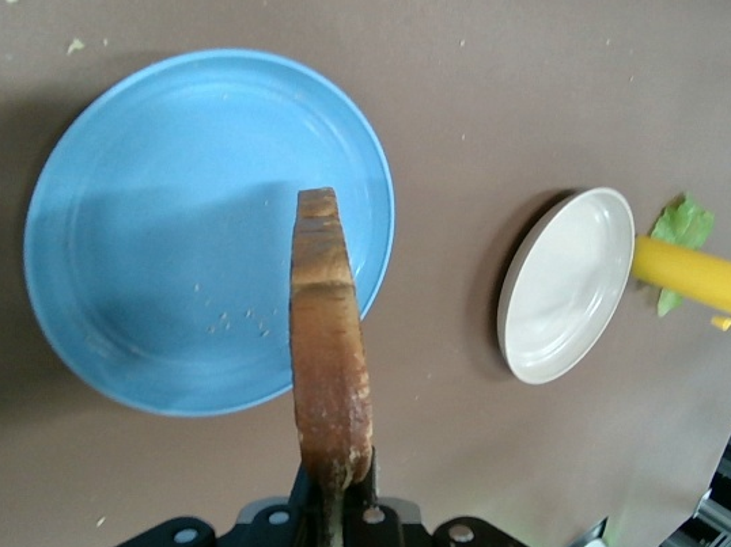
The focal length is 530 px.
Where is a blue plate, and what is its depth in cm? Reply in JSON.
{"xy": [159, 224], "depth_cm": 27.4}
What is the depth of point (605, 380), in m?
0.697
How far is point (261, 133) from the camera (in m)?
0.291
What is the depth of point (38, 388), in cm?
27.1
